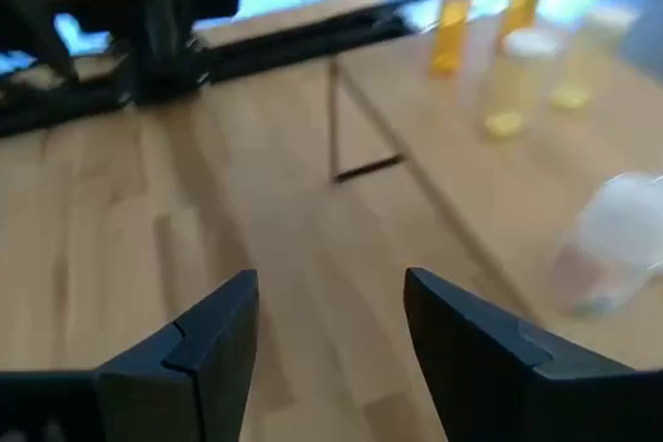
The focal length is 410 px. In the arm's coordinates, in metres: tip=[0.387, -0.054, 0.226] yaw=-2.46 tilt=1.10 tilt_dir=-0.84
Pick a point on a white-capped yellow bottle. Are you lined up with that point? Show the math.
White-capped yellow bottle: pixel (516, 75)
Going straight down, the gripper lands: below the image
Error right in the image ≈ 0.110 m
Error up in the image ≈ 0.156 m
Image right, in the arm's axes = (cos(yaw), sin(yaw)) = (cos(-2.46), sin(-2.46)) = (-0.777, -0.630)
Image up, in the arm's axes = (-sin(yaw), cos(yaw)) = (0.630, -0.777)
Move = error right × image right + error up × image up = 0.110 × (-0.777, -0.630) + 0.156 × (0.630, -0.777) = (0.013, -0.191) m
Goal = tip + move = (0.387, -0.054) + (0.013, -0.191) = (0.400, -0.245) m
Distance to move = √(0.013² + (-0.191)²) = 0.191 m
Lined up (within 0.02 m)? 0.191 ≥ 0.02, so no
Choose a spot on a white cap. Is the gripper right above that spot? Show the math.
White cap: pixel (532, 42)
Going straight down, the gripper lands: below the image
Error right in the image ≈ 0.115 m
Error up in the image ≈ 0.161 m
Image right, in the arm's axes = (cos(yaw), sin(yaw)) = (cos(-2.46), sin(-2.46)) = (-0.777, -0.630)
Image up, in the arm's axes = (-sin(yaw), cos(yaw)) = (0.630, -0.777)
Move = error right × image right + error up × image up = 0.115 × (-0.777, -0.630) + 0.161 × (0.630, -0.777) = (0.012, -0.198) m
Goal = tip + move = (0.387, -0.054) + (0.012, -0.198) = (0.399, -0.252) m
Distance to move = √(0.012² + (-0.198)²) = 0.198 m
Lined up (within 0.02 m)? 0.198 ≥ 0.02, so no
